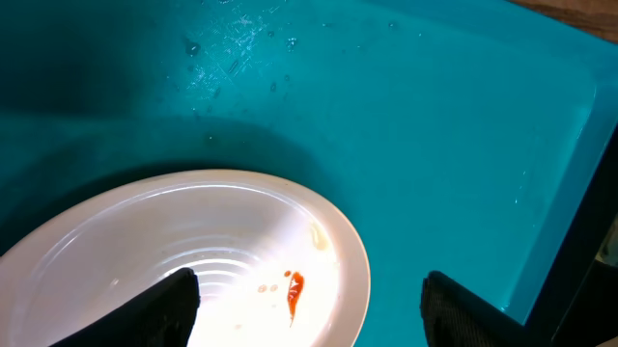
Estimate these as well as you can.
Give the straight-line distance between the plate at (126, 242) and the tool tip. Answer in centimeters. ~8.8 centimetres
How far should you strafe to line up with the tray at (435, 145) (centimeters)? right 8.0 centimetres
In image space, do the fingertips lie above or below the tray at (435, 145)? below
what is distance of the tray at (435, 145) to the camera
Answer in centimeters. ~19.9 centimetres
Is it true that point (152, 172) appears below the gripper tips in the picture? no
